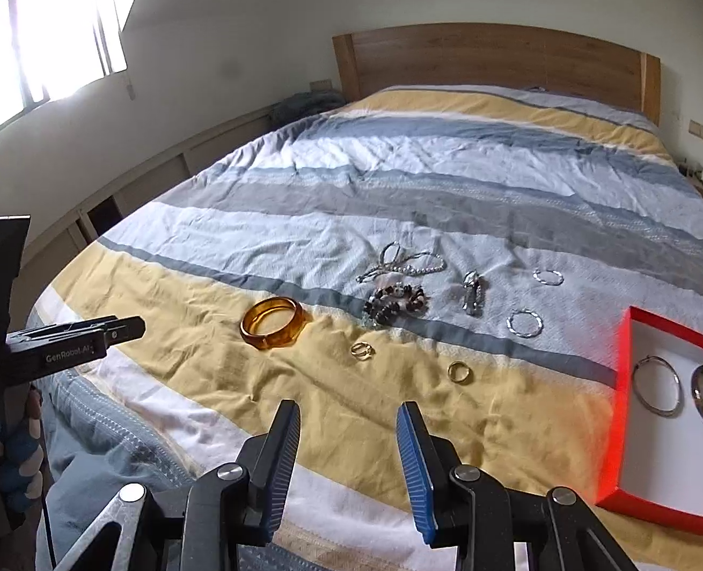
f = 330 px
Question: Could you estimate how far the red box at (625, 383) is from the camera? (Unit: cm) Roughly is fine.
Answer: 20cm

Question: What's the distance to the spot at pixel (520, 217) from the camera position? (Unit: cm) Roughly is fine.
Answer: 49cm

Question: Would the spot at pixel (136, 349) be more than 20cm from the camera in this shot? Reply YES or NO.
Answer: YES

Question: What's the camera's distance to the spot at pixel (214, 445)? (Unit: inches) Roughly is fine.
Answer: 10in

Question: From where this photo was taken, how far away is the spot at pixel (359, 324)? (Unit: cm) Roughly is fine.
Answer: 35cm

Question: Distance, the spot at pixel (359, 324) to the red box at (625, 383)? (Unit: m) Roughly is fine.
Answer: 0.27m

